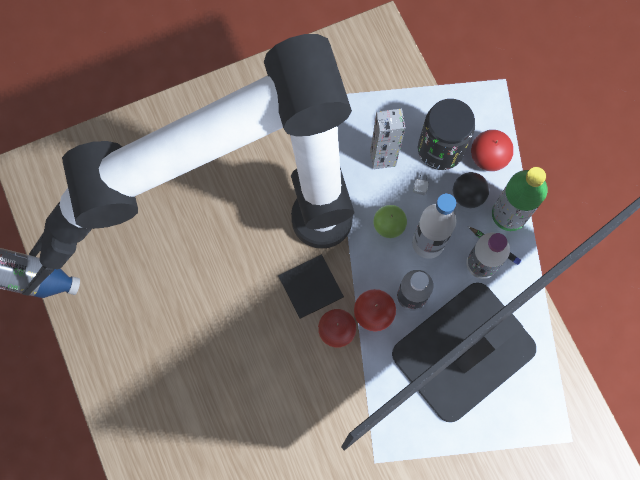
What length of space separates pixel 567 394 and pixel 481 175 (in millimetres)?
419

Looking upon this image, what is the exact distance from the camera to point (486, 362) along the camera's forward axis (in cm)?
148.9

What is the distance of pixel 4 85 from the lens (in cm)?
246.9

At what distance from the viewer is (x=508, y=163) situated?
1564mm

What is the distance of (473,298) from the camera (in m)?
1.522

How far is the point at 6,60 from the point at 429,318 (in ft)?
5.364

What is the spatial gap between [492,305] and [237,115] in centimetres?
68.8

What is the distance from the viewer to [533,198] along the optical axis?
141.9 cm

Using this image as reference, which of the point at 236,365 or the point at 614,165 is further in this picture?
the point at 614,165

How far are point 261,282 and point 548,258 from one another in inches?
42.46

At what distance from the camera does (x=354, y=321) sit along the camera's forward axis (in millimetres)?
1476

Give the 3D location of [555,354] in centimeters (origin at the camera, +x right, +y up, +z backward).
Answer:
(42.0, -20.4, -150.4)

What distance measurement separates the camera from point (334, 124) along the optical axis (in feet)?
3.447

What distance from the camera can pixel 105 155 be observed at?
3.743 feet

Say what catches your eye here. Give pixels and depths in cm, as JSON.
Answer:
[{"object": "bottle", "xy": [435, 227], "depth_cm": 140.2}, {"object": "jar", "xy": [446, 134], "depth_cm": 147.5}]

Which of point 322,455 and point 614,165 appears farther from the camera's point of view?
point 614,165

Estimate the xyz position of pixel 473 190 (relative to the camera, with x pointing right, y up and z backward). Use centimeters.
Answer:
(27.7, 8.9, -152.2)

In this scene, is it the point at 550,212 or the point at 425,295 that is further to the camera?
the point at 550,212
